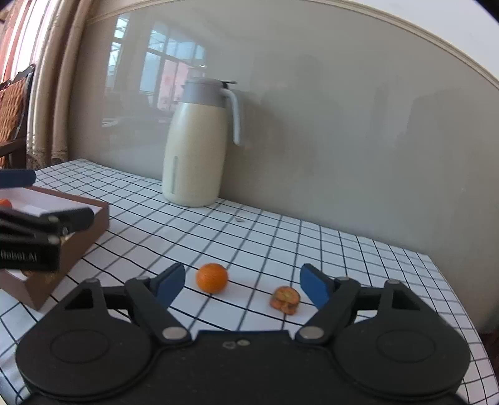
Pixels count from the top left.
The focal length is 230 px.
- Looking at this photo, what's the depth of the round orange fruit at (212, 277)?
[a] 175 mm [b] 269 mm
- b
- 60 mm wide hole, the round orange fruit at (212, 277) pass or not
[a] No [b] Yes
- b
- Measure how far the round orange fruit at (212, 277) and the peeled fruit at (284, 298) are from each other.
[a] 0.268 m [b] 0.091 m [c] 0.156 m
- b
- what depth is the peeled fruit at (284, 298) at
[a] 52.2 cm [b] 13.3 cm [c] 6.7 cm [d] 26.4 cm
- d
